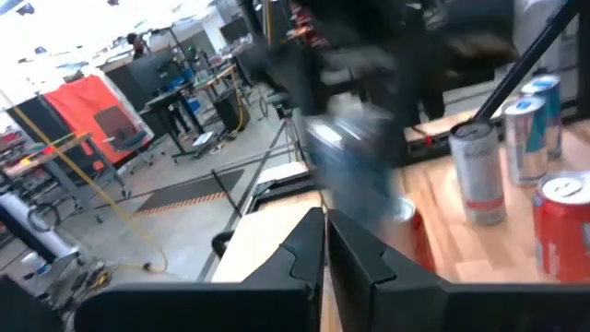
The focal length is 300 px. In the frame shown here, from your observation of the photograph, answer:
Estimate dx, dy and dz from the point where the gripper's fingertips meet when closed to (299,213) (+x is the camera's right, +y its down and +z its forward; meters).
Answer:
(-0.007, 0.073, 0.509)

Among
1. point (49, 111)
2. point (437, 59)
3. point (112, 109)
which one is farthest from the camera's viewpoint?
point (112, 109)

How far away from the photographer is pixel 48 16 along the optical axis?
14.499ft

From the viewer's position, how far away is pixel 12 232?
107.03 inches

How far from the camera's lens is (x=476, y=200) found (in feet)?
1.442

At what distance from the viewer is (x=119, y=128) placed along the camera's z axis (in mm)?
4885

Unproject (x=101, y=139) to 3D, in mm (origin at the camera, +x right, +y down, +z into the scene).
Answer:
(-3096, -460, 4681)

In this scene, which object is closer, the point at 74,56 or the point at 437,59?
the point at 437,59

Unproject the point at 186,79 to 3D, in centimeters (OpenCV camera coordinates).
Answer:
(-161.7, -129.8, 433.5)

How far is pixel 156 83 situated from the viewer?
404.6 centimetres

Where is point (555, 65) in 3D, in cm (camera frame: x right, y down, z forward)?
(50.3, -20.2, 57.5)

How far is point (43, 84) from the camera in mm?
4479

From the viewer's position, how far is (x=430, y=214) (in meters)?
0.518

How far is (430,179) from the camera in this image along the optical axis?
23.59 inches

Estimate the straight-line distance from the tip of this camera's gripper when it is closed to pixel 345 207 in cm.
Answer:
8.8

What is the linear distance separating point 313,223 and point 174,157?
17.120ft

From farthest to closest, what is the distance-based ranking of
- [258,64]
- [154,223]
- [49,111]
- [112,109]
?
[112,109], [49,111], [154,223], [258,64]

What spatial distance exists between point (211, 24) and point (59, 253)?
402.6 centimetres

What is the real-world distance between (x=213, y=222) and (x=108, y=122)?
3347mm

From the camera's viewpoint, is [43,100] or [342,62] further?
[43,100]

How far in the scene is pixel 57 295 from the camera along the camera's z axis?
2.622 metres

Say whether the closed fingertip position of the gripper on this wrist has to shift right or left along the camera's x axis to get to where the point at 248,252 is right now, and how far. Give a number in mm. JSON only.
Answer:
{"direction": "left", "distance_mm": 103}

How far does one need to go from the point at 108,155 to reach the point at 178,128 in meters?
1.169

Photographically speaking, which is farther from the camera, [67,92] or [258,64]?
[67,92]

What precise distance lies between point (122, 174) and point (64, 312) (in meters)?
3.075

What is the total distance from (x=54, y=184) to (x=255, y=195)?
4257 mm

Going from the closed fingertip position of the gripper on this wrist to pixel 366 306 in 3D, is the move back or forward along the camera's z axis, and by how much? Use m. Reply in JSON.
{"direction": "back", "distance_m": 0.047}
